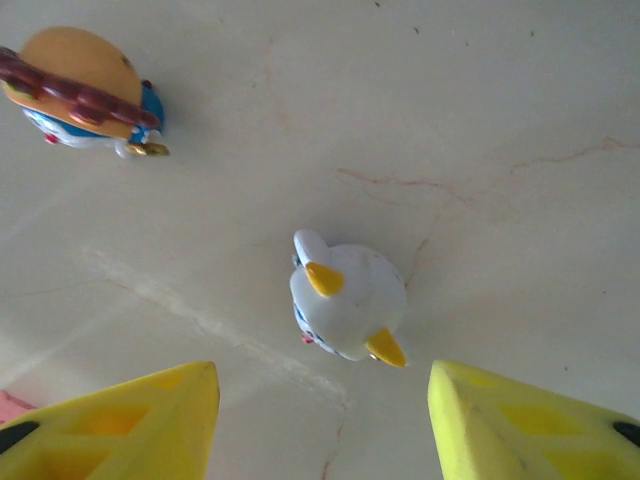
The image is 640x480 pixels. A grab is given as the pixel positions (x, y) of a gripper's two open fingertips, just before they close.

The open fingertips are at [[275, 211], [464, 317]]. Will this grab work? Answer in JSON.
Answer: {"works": false, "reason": "slips"}

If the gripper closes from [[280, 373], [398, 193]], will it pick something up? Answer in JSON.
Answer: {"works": true}

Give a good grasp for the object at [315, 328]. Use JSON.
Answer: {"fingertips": [[327, 384], [360, 199]]}

